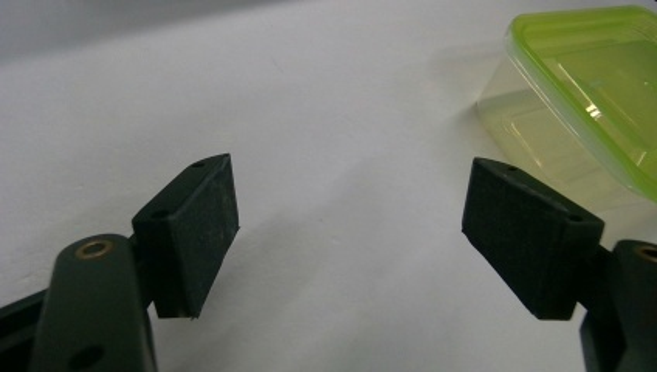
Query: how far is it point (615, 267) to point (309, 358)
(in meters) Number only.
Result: 0.090
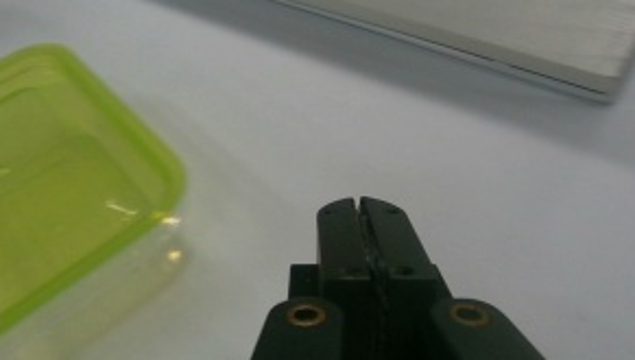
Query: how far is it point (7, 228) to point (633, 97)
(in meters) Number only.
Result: 0.324
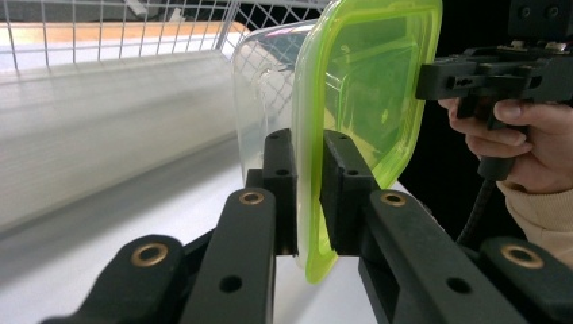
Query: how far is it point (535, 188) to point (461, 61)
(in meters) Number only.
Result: 0.138
